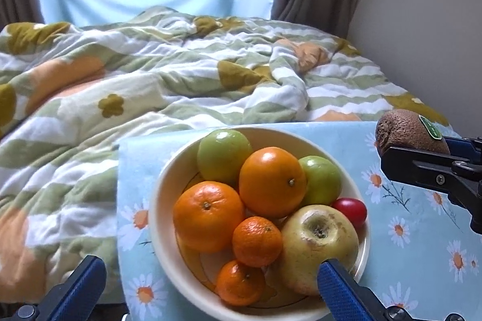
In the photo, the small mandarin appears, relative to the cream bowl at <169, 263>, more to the right.
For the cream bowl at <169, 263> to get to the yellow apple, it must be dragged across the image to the right.
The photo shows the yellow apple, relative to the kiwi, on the left.
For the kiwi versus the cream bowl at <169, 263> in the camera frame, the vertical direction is up.
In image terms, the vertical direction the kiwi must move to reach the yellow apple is down.
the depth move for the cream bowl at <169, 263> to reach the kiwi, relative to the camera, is closer
